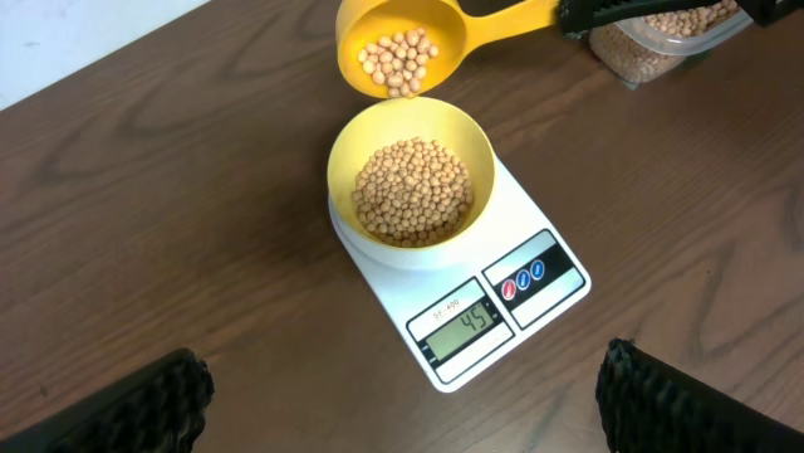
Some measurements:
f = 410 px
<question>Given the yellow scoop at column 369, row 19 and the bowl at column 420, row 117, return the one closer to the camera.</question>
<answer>The yellow scoop.</answer>
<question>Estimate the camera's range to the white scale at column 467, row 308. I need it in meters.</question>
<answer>0.319 m.</answer>
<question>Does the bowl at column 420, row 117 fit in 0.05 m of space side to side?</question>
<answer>No.</answer>
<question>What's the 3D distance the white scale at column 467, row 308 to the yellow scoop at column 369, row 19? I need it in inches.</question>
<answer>8.4 in.</answer>
